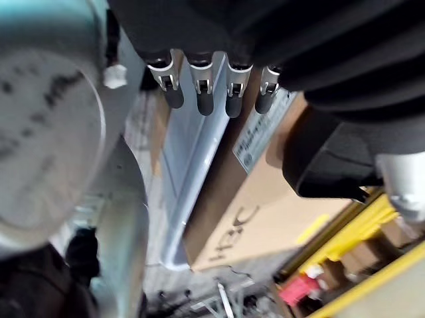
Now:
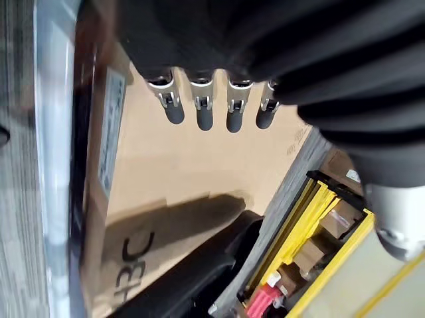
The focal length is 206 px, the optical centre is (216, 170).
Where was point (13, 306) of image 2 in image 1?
hidden
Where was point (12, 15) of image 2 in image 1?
hidden
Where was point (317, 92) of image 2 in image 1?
on the gripper
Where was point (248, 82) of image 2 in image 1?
on the gripper
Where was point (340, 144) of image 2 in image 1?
on the gripper
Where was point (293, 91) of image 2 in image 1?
on the gripper
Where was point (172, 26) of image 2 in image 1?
on the gripper
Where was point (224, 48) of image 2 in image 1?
on the gripper
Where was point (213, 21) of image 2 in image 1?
on the gripper
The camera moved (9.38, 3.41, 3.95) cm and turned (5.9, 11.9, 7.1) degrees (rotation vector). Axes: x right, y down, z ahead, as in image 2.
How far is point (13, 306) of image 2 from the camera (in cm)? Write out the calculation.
Same point in image 1: hidden, so can't triangulate
Depth: about 97.7 cm
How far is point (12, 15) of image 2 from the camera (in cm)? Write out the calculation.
Same point in image 1: hidden, so can't triangulate
Depth: about 45.4 cm
